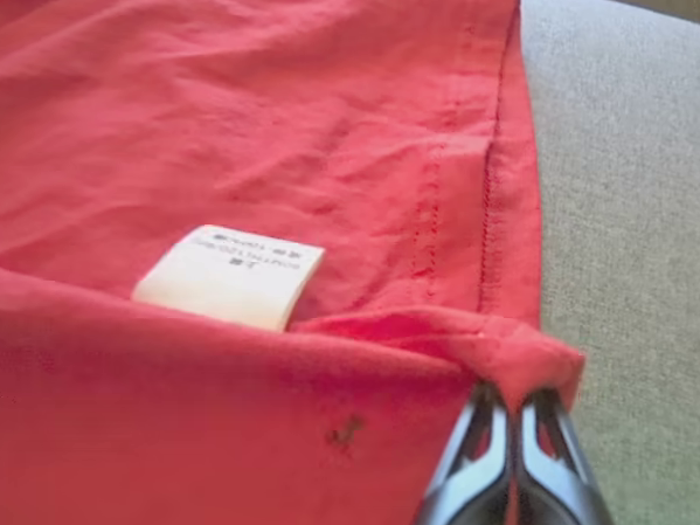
Find which of pixel x=558, y=74 and pixel x=317, y=171 lies farther from the camera. Tell me briefly.
Answer: That would be pixel x=558, y=74.
Pixel x=317, y=171 to pixel x=558, y=74, how far? Tell me briefly.
Answer: Close to 4.6 inches.
closest to cam between pixel x=667, y=146 and pixel x=87, y=219? Tell me briefly.
Answer: I'd say pixel x=87, y=219.
Along the viewing direction, how far away is pixel x=468, y=106? Tell me briefly.
Answer: That's 7.5 inches.
Kindly provide the distance between pixel x=496, y=204 and pixel x=468, y=106. Tell me briefly.
Answer: 1.6 inches
I want to know how far pixel x=466, y=124 is from the camera. Tell me briefly.
Answer: It's roughly 7.3 inches from the lens.
Pixel x=496, y=204 — depth? Tell me briefly.
Answer: The depth is 6.5 inches.
